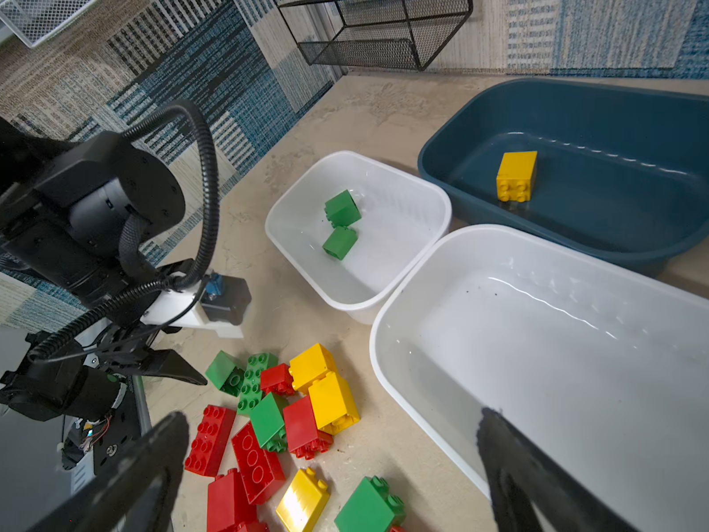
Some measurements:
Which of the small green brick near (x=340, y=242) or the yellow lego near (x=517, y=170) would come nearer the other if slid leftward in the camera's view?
The yellow lego
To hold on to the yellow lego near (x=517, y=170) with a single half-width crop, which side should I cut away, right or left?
Left
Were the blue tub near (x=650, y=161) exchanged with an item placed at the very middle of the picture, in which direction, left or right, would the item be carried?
Right
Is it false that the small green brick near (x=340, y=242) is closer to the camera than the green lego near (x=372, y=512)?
Yes
